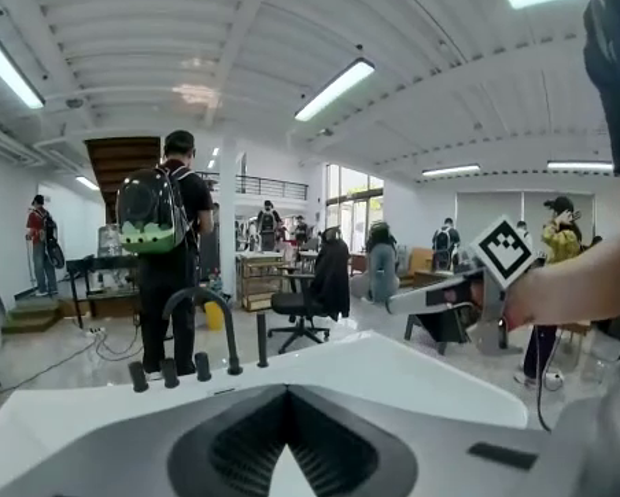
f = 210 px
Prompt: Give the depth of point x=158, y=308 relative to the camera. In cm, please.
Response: 93.0 cm

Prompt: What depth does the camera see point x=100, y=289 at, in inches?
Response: 69.8 in

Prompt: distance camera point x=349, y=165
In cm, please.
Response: 386.2 cm

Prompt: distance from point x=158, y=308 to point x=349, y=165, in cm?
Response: 382.7 cm

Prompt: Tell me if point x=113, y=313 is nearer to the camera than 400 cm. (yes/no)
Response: Yes

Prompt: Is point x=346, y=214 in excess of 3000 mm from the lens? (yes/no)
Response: Yes

